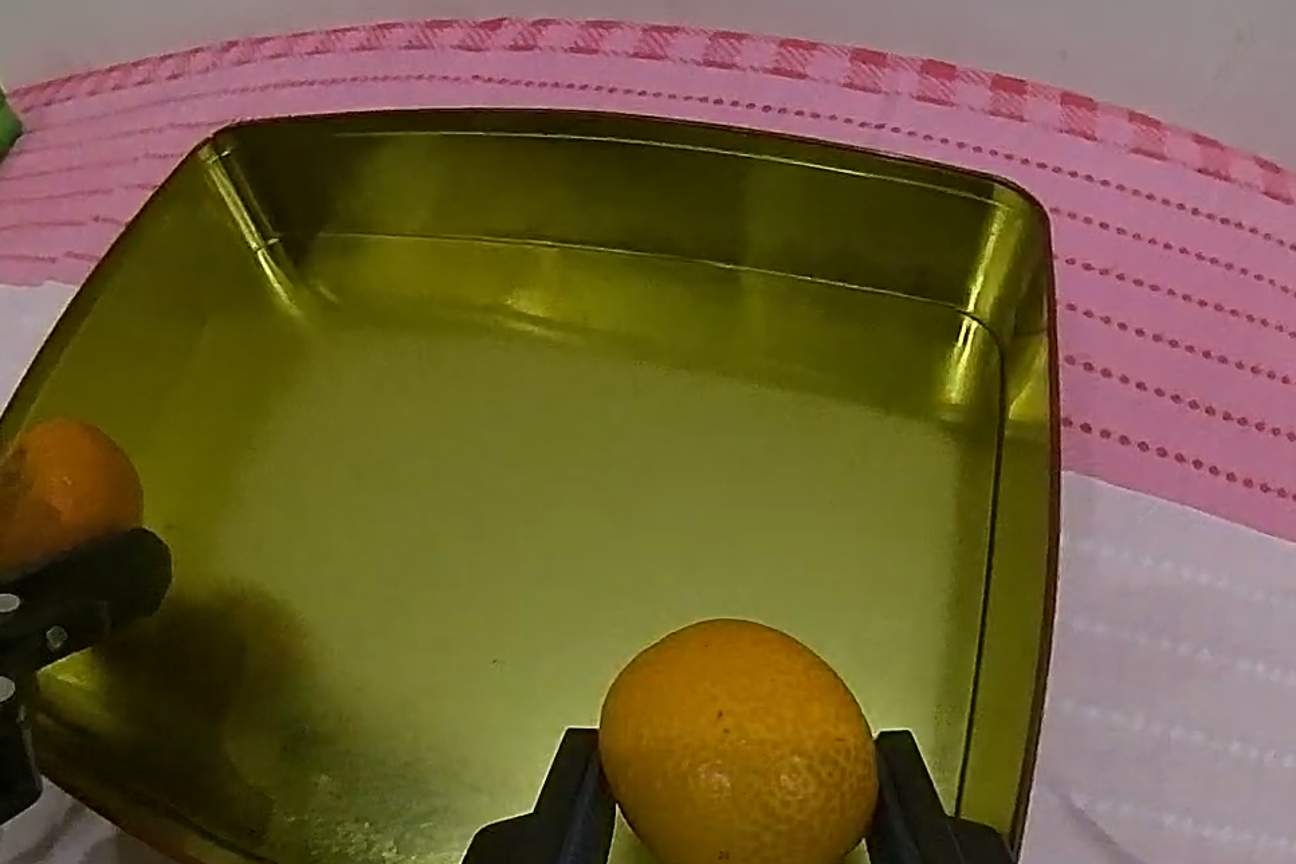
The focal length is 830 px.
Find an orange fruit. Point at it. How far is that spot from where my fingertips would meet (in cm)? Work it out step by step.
Where the fingertips would meet: at (742, 771), depth ≈ 12.9 cm
Orange fruit: at (737, 754), depth ≈ 9.6 cm
Ahead = object depth - fingertip depth = 9.6 - 12.9 = -3.3 cm
Right of the fingertips ≈ -0.1 cm
Down from the fingertips ≈ -1.1 cm
Straight-line distance = sqrt(ahead^2 + right^2 + down^2) = sqrt((-3.3)^2 + (-0.1)^2 + (-1.1)^2) = 3.5 cm
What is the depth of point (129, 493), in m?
0.14
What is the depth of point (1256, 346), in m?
0.21
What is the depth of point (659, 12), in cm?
26.6
